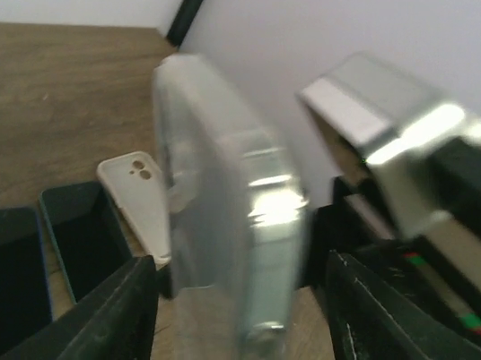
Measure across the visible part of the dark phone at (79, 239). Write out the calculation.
True span ≈ 6.9 cm
Opposite edges: (55, 248), (119, 226)
Apparent span = √((119 − 55)² + (248 − 226)²) = 68 px
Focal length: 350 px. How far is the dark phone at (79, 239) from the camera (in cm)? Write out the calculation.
Depth = focal length × true span / apparent span = 350 × 6.9 / 68 = 35.5 cm
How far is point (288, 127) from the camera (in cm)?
66.7
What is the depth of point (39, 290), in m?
0.32
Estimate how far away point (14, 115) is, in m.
0.44
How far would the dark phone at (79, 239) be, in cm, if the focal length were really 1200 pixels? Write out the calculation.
Depth = focal length × true span / apparent span = 1200 × 6.9 / 68 = 121.8 cm
